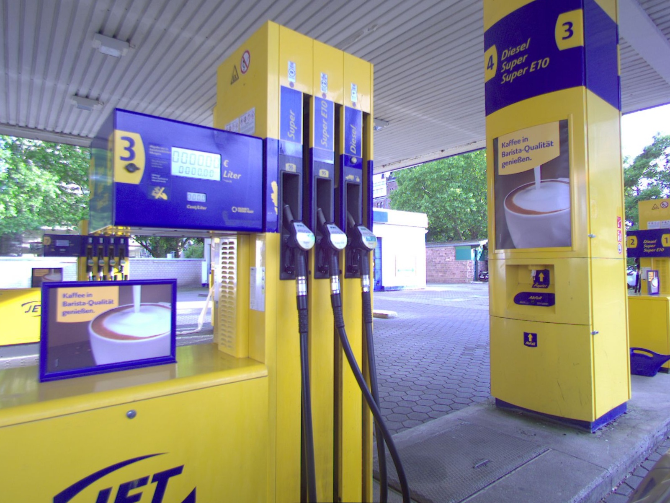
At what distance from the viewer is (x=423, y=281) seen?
25.4 meters

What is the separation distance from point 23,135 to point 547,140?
12239 millimetres

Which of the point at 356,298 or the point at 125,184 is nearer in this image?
the point at 125,184

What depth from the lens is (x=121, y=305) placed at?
7949mm

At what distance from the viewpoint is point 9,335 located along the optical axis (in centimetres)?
657

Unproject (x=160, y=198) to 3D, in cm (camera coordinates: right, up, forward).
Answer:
(-50, 15, 121)

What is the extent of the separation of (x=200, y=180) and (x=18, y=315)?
713 cm

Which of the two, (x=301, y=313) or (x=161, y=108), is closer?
(x=161, y=108)

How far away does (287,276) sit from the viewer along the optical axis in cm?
2080

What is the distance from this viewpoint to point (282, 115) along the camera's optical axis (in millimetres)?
2036

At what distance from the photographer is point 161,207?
142cm

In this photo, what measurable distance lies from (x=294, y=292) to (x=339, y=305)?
10180 mm

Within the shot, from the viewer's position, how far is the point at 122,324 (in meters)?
7.88

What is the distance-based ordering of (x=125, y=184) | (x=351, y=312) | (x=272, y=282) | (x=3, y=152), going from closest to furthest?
(x=125, y=184), (x=351, y=312), (x=272, y=282), (x=3, y=152)

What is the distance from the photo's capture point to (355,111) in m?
1.66

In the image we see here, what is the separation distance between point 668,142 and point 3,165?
135 feet

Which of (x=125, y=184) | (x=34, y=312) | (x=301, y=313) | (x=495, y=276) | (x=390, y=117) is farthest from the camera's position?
(x=301, y=313)

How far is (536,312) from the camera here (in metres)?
13.4

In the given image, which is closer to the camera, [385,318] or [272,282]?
[385,318]

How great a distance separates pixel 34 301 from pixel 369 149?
23.5ft

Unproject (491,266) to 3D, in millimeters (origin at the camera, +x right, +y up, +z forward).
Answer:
(1449, -135, 3805)

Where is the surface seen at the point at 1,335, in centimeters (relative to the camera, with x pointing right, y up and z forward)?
(-512, -123, 650)

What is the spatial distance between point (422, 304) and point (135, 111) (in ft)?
48.9
